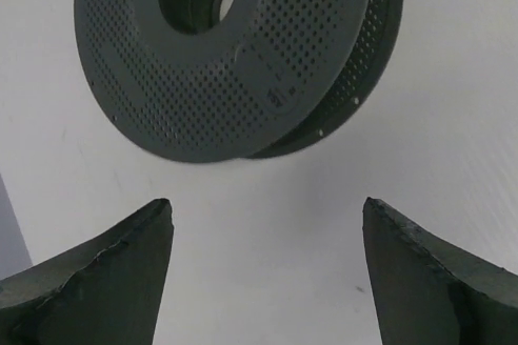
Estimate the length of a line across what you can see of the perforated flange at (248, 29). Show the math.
Physical size ~ 19.1 cm
Edge pixels: (76, 29), (377, 29)
Size in pixels = 377 - 76 = 301 px
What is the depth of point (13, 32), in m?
0.446
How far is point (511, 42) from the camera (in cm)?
23.6
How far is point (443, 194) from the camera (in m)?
0.255
